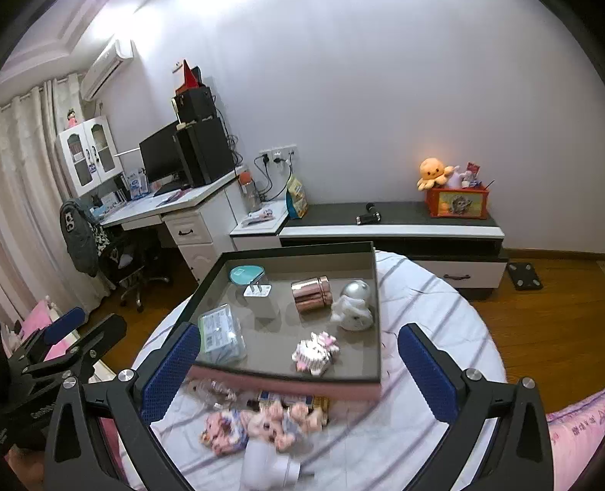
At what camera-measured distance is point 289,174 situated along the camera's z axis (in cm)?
140.9

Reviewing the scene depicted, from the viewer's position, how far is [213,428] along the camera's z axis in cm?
18.9

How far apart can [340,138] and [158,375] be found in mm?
1345

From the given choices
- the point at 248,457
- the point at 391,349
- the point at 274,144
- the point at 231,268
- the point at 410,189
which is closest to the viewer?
the point at 248,457

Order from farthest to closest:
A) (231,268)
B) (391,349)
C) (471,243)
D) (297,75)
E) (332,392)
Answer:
1. (297,75)
2. (471,243)
3. (231,268)
4. (391,349)
5. (332,392)

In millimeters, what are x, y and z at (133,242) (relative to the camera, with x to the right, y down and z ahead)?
(-1340, -47, 1539)

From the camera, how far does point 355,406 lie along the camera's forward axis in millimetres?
209

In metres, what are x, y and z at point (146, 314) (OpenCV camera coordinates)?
(-1.213, 0.524, 1.490)

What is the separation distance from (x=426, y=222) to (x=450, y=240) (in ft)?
0.495

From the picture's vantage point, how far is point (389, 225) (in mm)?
1089

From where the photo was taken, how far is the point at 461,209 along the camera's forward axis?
1.001 m

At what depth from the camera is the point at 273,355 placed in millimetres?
289

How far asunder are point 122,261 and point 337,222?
5.218 feet

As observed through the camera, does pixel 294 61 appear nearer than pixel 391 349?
No

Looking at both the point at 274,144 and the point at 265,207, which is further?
the point at 265,207

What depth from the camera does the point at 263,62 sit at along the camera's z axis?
1.050 metres

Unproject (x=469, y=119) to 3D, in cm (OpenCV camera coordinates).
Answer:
(90.0, -69.6, 90.5)

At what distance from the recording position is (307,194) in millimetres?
1463

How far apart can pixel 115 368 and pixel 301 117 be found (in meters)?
2.015

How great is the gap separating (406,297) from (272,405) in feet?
0.794

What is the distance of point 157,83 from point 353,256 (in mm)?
1952

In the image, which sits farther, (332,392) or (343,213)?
(343,213)

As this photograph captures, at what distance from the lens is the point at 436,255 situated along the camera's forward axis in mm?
1001
